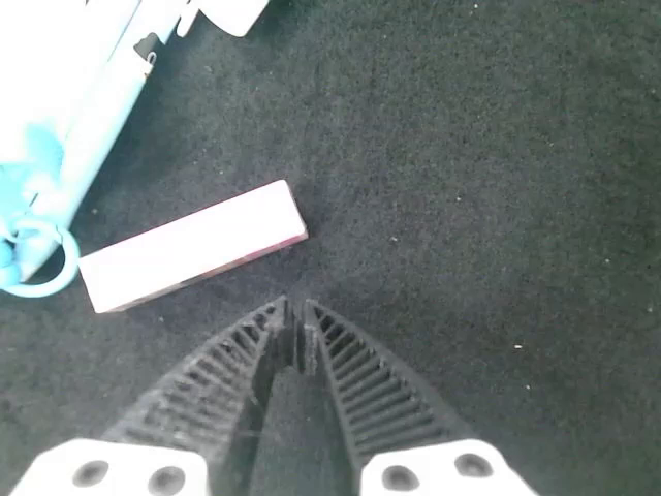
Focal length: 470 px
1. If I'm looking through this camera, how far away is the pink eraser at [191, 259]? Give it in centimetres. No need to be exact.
14 centimetres or so.
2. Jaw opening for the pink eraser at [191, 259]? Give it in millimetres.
About 20 millimetres across.
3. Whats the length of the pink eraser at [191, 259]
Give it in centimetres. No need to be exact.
Looks like 7 centimetres.
